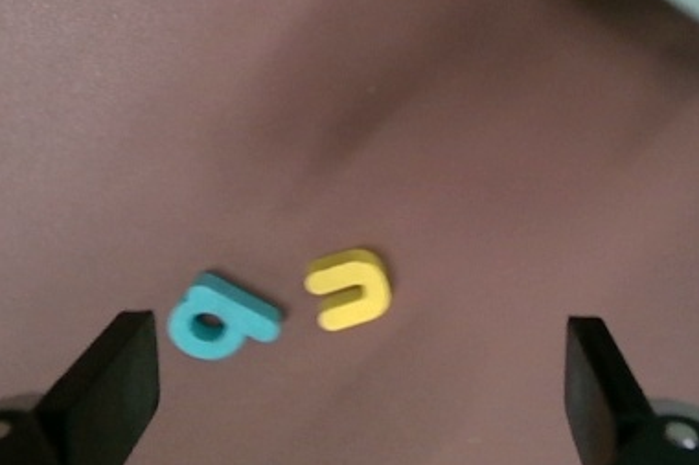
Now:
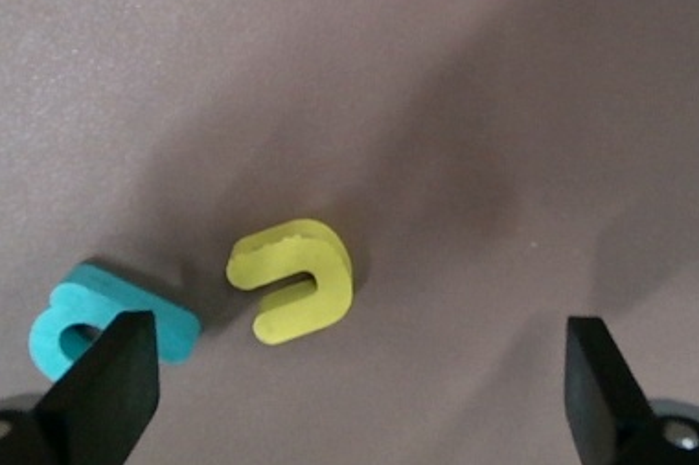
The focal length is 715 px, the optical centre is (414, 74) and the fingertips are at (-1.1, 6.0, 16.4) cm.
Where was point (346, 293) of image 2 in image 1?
[386, 298]
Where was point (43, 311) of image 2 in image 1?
[180, 303]
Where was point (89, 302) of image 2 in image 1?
[211, 298]
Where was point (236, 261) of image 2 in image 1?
[311, 276]
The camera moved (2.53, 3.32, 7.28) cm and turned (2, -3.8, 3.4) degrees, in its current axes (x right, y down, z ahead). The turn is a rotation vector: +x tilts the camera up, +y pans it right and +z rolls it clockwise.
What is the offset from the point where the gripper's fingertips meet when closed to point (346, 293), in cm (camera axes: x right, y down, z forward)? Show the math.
Match in image 1: (386, 298)
Lens distortion: small
With the camera's turn undone = (386, 298) rotated by (-2, 3.8, -3.4) degrees = (448, 326)
Disparity in x = 448 - 346 = 102 px
Pixels from centre = 448 - 414 = 34 px
Depth = (focal length * move right - pixels from centre * move ahead) / disparity = (715 * 2.53 - 34 * 7.28) / 102 = (1808.95 - 247.52) / 102 = 1561.43 / 102 = 15.3 cm
Right of the camera = (x - centre x) * depth / focal length = (346 - 414) * 15.3 / 715 = -1.5 cm
Down from the camera = (y - centre y) * depth / focal length = (293 - 74) * 15.3 / 715 = 4.7 cm
Offset = (right, down, depth) - fingertips = (-1.5, 4.7, 15.3) - (-1.1, 6.0, 16.4) = (-0.4, -1.3, -1.1) cm
Would the fingertips close on that exact spot? maybe
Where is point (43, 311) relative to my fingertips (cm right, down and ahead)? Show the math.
Match in image 1: (180, 303)
Lens distortion: small
With the camera's turn undone = (180, 303) rotated by (-2, 3.8, -3.4) degrees = (243, 338)
Disparity in x = 243 - 43 = 200 px
Pixels from centre = 243 - 414 = -171 px
Depth = (focal length * move right - pixels from centre * move ahead) / disparity = (715 * 2.53 - (-171) * 7.28) / 200 = (1808.95 - (-1244.88)) / 200 = 3053.83 / 200 = 15.3 cm
Right of the camera = (x - centre x) * depth / focal length = (43 - 414) * 15.3 / 715 = -7.9 cm
Down from the camera = (y - centre y) * depth / focal length = (311 - 74) * 15.3 / 715 = 5.1 cm
Offset = (right, down, depth) - fingertips = (-7.9, 5.1, 15.3) - (-1.1, 6.0, 16.4) = (-6.8, -0.9, -1.1) cm
Would the fingertips close on that exact spot? no
